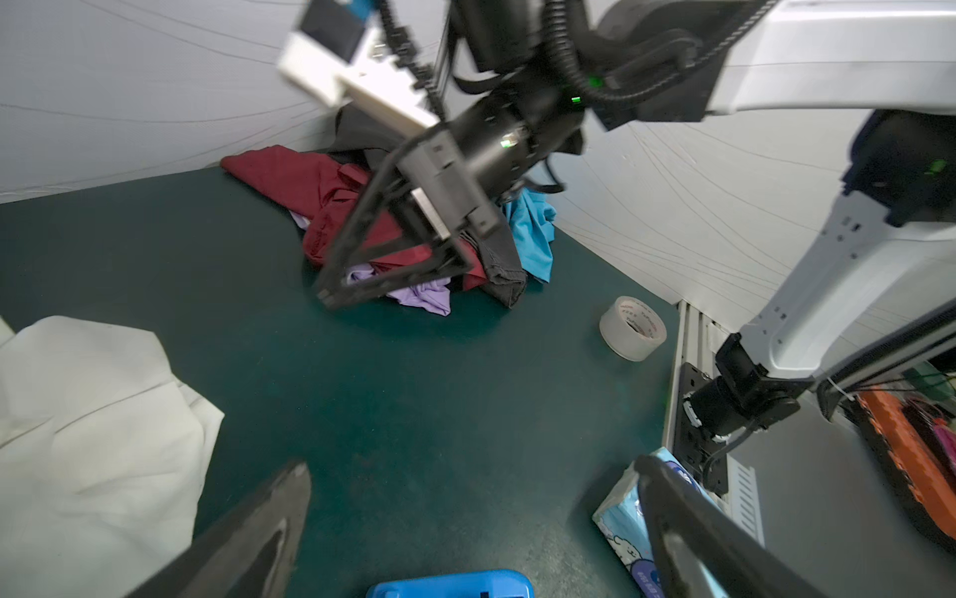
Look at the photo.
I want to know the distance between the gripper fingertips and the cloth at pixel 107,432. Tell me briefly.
The cloth at pixel 107,432 is located 270 millimeters from the end effector's fingertips.
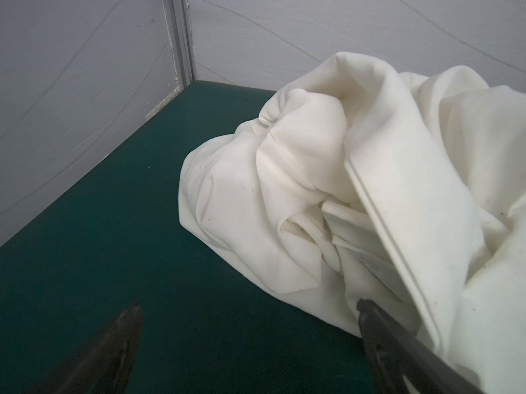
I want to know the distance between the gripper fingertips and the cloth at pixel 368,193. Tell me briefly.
The cloth at pixel 368,193 is located 72 millimeters from the end effector's fingertips.
